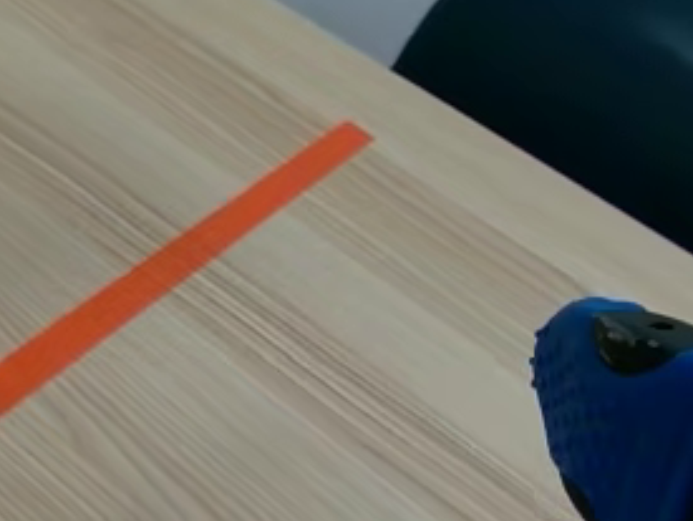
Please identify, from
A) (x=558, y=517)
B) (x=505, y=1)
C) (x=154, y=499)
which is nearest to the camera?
(x=154, y=499)

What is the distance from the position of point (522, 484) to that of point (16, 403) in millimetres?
205

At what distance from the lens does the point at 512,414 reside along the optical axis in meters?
0.432

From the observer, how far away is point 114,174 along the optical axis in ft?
1.532

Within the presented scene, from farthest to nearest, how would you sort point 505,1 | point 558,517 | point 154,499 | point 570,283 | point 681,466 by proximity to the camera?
point 505,1
point 570,283
point 558,517
point 154,499
point 681,466

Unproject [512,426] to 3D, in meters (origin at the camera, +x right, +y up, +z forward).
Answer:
(0.070, -0.071, 0.428)

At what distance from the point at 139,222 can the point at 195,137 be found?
0.072 metres

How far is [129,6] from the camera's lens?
1.865ft

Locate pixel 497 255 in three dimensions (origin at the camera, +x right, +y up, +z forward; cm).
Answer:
(7.3, 0.2, 50.2)

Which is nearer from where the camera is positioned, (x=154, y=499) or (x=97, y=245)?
(x=154, y=499)

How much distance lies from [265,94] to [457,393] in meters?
0.208

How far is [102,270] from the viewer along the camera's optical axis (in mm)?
424

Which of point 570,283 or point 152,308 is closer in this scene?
point 152,308

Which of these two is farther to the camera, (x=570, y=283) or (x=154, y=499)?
(x=570, y=283)

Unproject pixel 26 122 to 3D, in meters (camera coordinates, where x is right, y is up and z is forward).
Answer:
(-0.158, 0.069, 0.477)

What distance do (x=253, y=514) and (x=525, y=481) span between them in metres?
0.117

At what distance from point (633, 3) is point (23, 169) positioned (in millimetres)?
362

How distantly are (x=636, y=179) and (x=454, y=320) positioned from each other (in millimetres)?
185

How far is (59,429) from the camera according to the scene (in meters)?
0.363

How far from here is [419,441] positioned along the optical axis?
408 mm

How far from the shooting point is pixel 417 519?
0.381m

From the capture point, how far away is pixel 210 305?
16.84 inches

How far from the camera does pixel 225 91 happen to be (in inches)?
21.05
